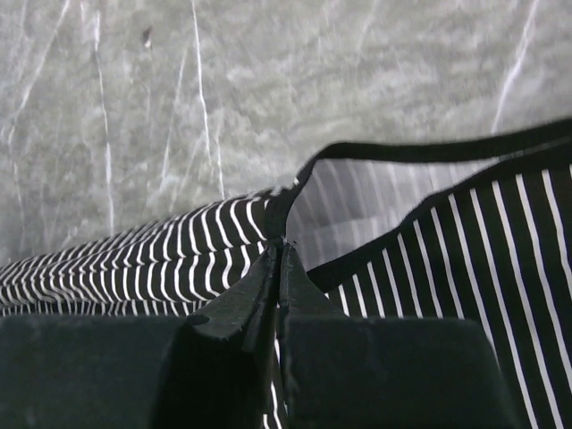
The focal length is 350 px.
the surface at (332, 227) vs the surface at (233, 115) closest: The surface at (332, 227)
the surface at (467, 381) / the surface at (301, 194) distance: 0.17 metres
the surface at (467, 381) depth value: 0.03 metres
farther item, the surface at (301, 194) vs the surface at (256, 410): The surface at (301, 194)
the surface at (264, 207) camera depth: 0.19 metres
